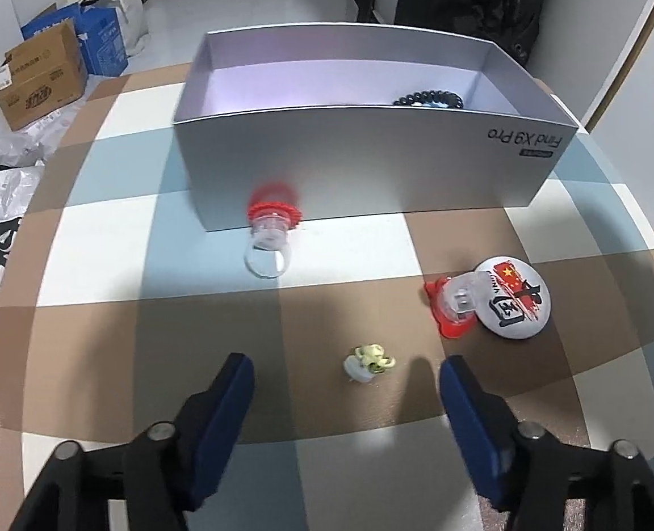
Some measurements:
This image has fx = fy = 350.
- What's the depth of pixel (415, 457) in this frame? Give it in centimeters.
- 11.1 centimeters
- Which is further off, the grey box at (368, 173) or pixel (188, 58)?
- pixel (188, 58)
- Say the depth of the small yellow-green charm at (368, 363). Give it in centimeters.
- 12.3 centimeters
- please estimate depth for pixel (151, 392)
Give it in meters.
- 0.118 meters
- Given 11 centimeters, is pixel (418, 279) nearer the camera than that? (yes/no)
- no
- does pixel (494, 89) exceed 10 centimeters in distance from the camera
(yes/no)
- yes
